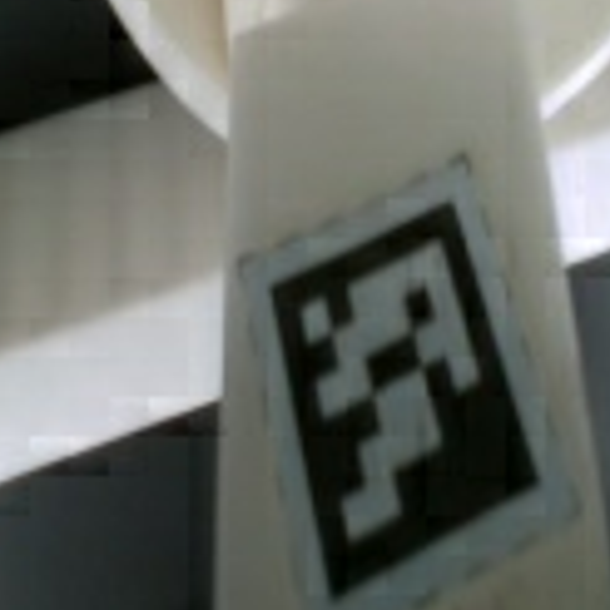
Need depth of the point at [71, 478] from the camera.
Looks like 8.2 in.
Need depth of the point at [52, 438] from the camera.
Looks like 5.8 in.
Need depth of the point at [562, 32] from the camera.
Looks like 5.1 in.
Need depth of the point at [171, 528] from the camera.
Looks like 8.9 in.
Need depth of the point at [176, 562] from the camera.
Looks like 9.3 in.
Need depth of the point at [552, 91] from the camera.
Looks like 5.0 in.
